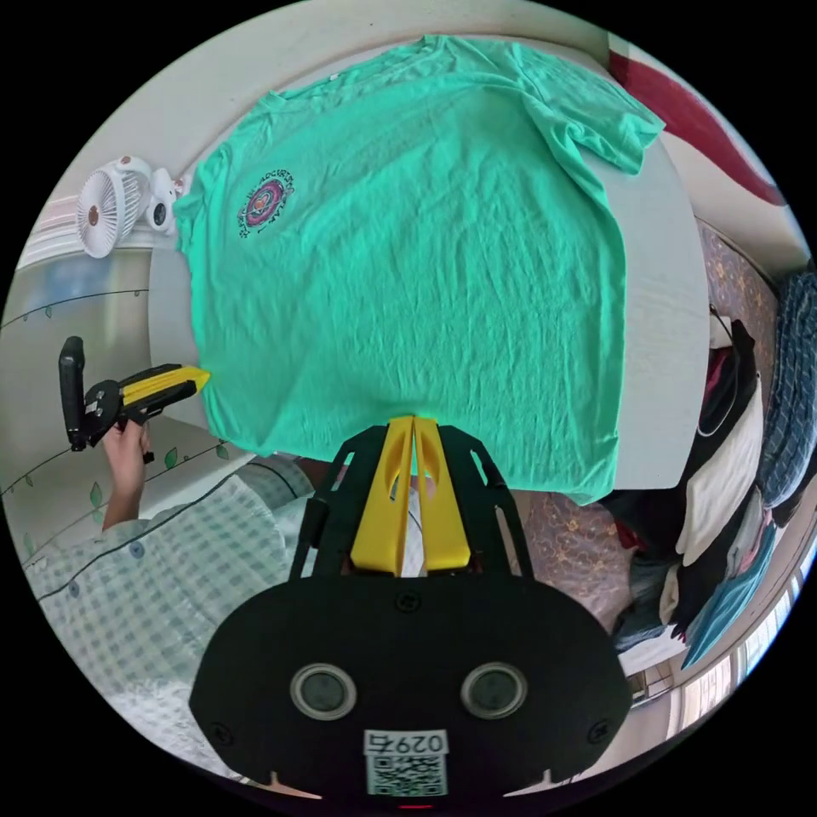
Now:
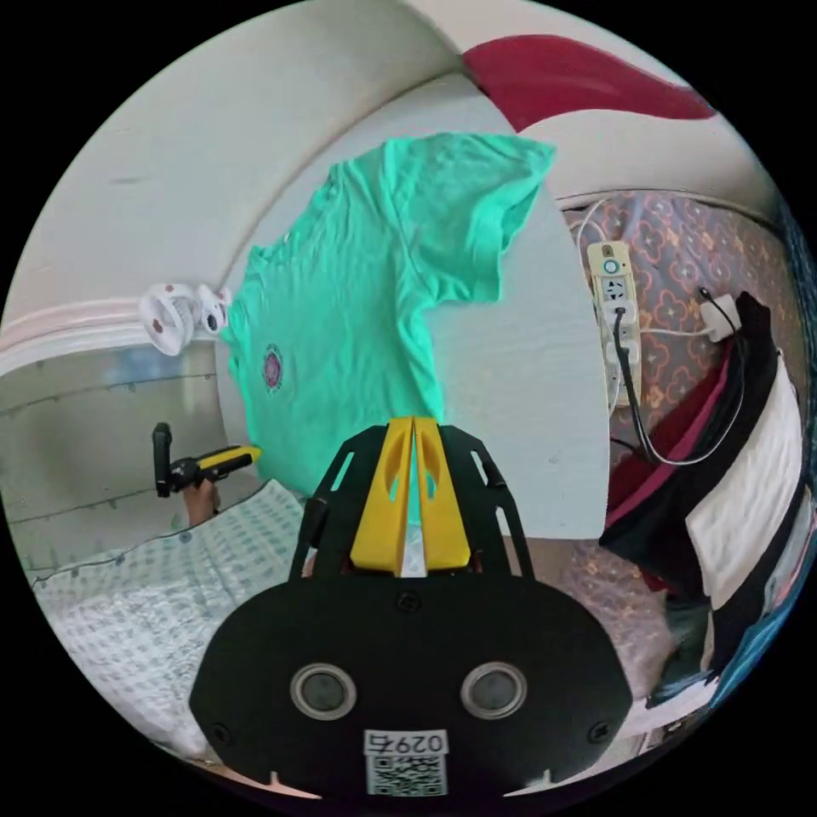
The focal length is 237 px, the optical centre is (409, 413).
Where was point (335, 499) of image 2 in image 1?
on the gripper
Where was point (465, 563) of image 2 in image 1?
on the gripper
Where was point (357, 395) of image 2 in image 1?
[488, 266]
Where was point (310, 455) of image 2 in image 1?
[327, 369]
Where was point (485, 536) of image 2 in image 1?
on the gripper
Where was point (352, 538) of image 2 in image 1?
on the gripper
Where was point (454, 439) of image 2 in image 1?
on the gripper
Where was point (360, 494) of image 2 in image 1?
on the gripper
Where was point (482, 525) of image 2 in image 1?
on the gripper
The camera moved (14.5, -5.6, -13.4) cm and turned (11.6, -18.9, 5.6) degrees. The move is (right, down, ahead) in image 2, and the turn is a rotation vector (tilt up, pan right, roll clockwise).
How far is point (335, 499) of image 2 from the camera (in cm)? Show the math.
Match in image 1: it moves with the camera, so can't triangulate
Depth by eye: about 7.5 cm
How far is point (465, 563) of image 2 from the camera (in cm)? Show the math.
Match in image 1: it moves with the camera, so can't triangulate
Depth by eye: about 5.6 cm
